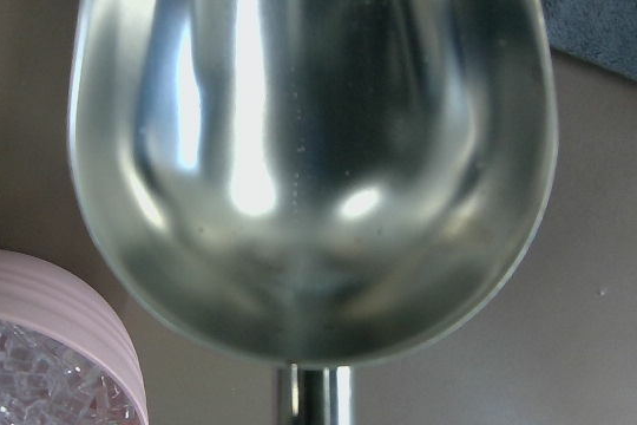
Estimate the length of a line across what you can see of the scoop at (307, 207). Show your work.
Physical size: about 13.6 cm
Endpoints: (80, 207), (545, 207)
Size in the image = 545 - 80 = 465 px
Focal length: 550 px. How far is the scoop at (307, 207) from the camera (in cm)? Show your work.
Depth = focal length * physical size / size in the image = 550 * 13.6 / 465 = 16.1 cm
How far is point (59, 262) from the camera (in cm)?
35.7
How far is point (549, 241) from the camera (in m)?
0.372
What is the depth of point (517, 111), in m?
0.167
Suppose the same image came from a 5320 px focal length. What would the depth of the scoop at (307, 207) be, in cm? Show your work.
Depth = focal length * physical size / size in the image = 5320 * 13.6 / 465 = 155.6 cm
